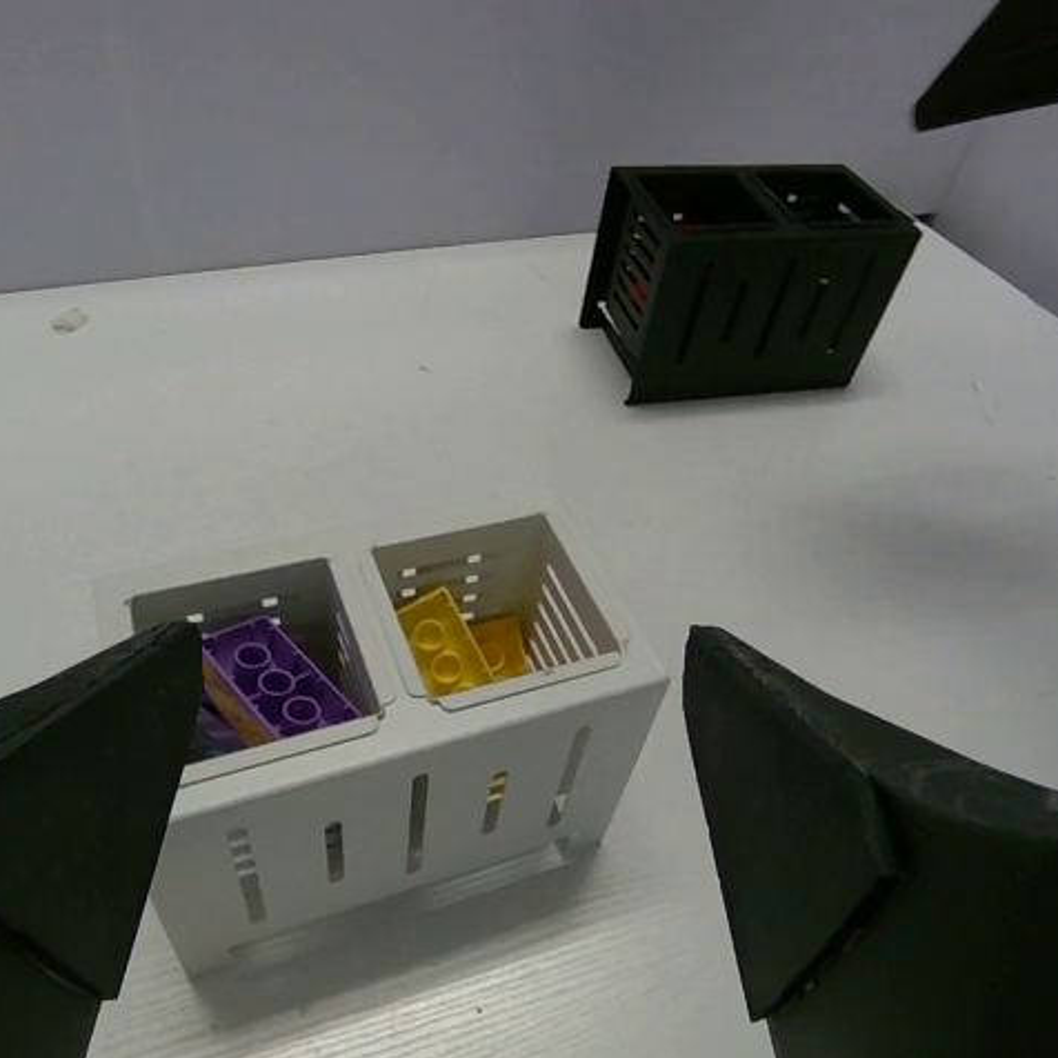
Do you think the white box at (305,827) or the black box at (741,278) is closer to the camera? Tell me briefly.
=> Should be the white box.
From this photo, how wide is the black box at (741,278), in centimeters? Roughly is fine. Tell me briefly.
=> Maybe 22cm.
